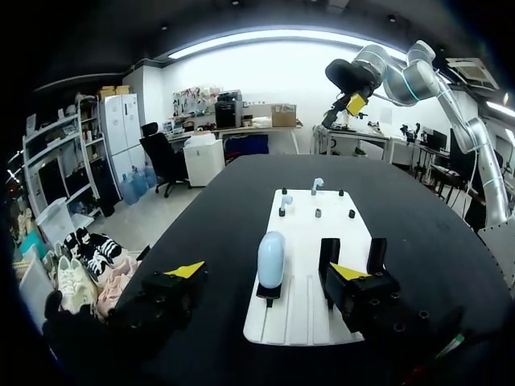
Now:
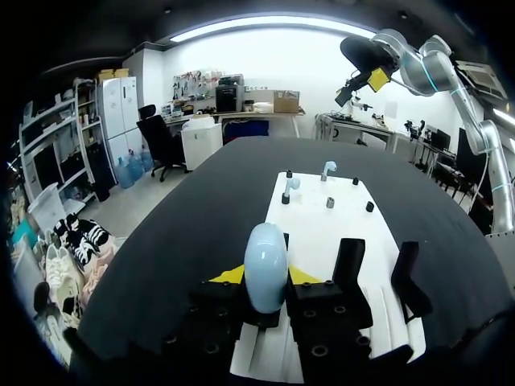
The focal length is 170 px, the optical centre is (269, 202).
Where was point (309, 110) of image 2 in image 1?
[306, 122]
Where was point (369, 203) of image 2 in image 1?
[351, 211]
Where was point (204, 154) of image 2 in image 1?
[207, 171]
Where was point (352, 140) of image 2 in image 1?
[350, 149]
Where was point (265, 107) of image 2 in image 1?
[264, 121]
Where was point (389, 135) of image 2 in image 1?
[385, 141]
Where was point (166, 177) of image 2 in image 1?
[170, 193]
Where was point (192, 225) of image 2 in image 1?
[208, 235]
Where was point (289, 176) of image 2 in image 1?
[284, 193]
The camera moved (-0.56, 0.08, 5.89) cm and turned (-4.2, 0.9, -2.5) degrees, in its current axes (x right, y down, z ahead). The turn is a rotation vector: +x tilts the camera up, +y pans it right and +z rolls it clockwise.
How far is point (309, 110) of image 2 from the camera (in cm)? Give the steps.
In image 1: (306, 122)
Lens distortion: too large to triangulate
Estimated depth ≈ 255.2 cm
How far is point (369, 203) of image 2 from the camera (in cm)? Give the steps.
In image 1: (351, 211)
Lens distortion: too large to triangulate
Estimated depth ≈ 20.6 cm
